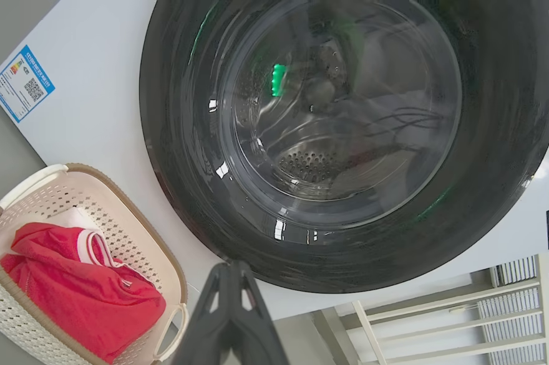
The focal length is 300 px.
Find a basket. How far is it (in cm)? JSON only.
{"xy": [66, 185], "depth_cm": 42.8}
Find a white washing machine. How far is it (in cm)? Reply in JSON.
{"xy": [235, 141], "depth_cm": 41.3}
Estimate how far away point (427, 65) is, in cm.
31.5
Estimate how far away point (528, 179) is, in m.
0.310
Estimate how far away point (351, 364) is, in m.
1.529
